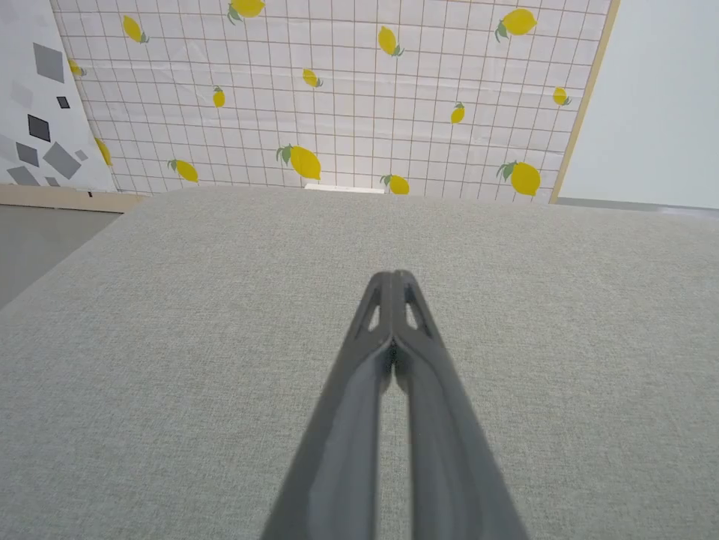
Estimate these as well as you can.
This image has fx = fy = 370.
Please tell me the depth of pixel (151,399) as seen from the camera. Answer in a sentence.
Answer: Pixel (151,399) sits about 237 millimetres away.
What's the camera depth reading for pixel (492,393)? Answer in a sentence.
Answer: It's about 237 millimetres away.
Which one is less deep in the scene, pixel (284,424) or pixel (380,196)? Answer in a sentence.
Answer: Pixel (284,424) is nearer the lens.
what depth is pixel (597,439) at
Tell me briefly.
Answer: Close to 212 millimetres.
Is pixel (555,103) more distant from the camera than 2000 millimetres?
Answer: no
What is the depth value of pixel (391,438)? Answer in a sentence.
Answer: I'd estimate 212 millimetres.
